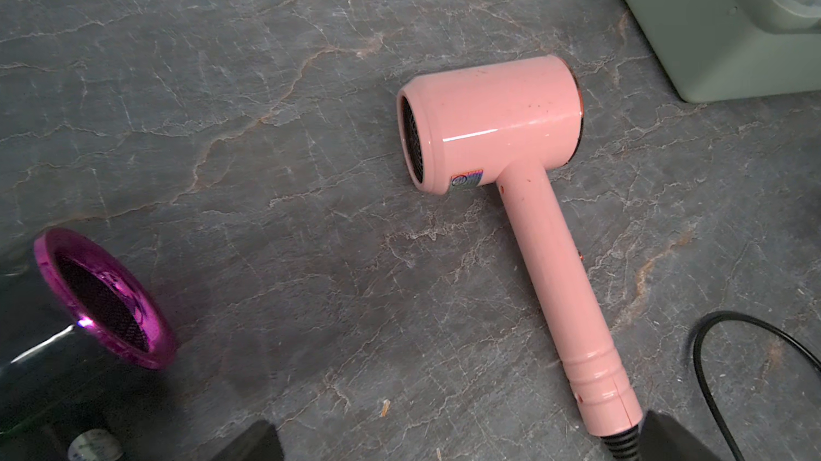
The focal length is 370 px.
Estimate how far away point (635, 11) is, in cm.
38.8
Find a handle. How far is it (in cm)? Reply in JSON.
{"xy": [608, 404], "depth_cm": 20.9}
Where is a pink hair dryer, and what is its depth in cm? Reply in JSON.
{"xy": [492, 123], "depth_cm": 22.8}
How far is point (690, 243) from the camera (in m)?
0.30
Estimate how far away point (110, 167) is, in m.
0.23
